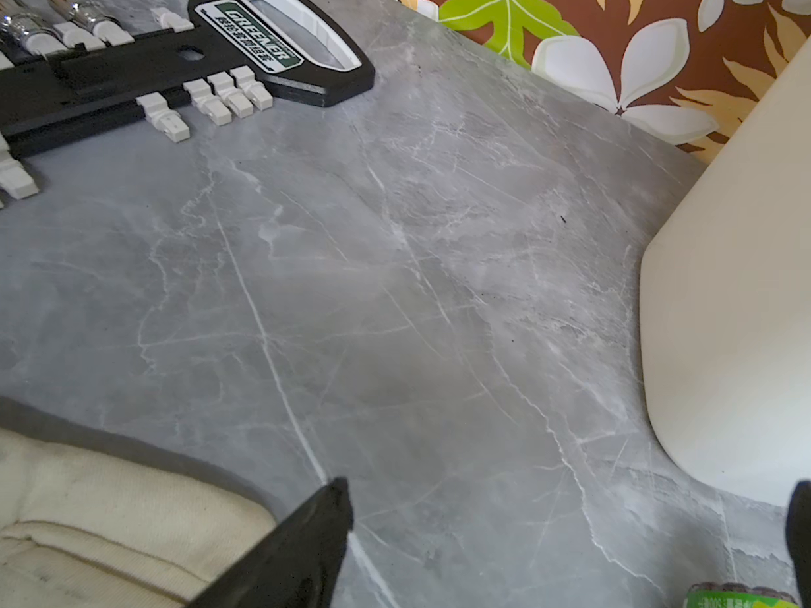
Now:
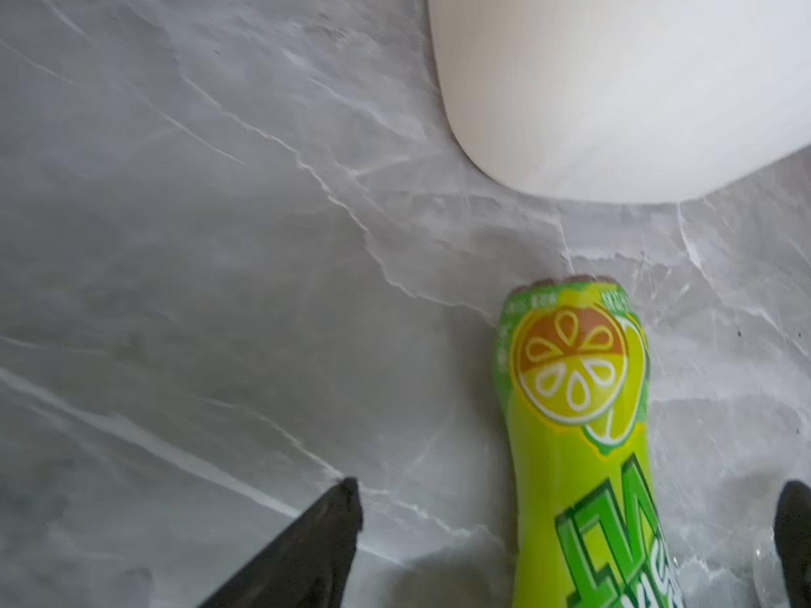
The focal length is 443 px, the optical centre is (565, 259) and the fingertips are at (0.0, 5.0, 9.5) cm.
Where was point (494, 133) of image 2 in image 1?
[694, 439]
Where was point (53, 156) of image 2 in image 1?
[422, 404]
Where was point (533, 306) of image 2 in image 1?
out of view
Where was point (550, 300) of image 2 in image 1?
out of view
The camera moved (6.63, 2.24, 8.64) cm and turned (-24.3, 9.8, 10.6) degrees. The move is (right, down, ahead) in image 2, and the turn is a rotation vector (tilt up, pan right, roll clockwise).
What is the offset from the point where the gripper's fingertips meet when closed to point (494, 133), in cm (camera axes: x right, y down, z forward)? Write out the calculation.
Match in image 1: (694, 439)
Lens distortion: small
Without the rotation = (694, 439) rotated by (24.3, -9.8, -10.6) degrees = (620, 223)
Disparity in x = 620 - 494 = 126 px
Pixels from centre = 620 - 565 = 55 px
Depth = (focal length × move right - pixels from centre × move ahead) / disparity = (443 × 6.63 - 55 × 8.64) / 126 = (2937.09 - 475.2) / 126 = 2461.89 / 126 = 19.5 cm
Right of the camera ≈ -3.1 cm
Down from the camera ≈ -5.2 cm
From the fingertips = (right, down, depth) - fingertips = (-3.1, -5.2, 19.5) - (0.0, 5.0, 9.5) = (-3.1, -10.2, 10.0) cm
If I closed now, would that point be between the fingertips? no
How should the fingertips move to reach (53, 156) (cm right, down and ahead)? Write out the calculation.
Match in image 1: (422, 404)
Lens distortion: small
Without the rotation = (422, 404) rotated by (24.3, -9.8, -10.6) degrees = (356, 246)
Disparity in x = 356 - 53 = 303 px
Pixels from centre = 356 - 565 = -209 px
Depth = (focal length × move right - pixels from centre × move ahead) / disparity = (443 × 6.63 - (-209) × 8.64) / 303 = (2937.09 - (-1805.76)) / 303 = 4742.85 / 303 = 15.7 cm
Right of the camera ≈ -18.2 cm
Down from the camera ≈ -3.4 cm
From the fingertips = (right, down, depth) - fingertips = (-18.2, -3.4, 15.7) - (0.0, 5.0, 9.5) = (-18.2, -8.4, 6.2) cm
If I closed now, would that point be between the fingertips? no
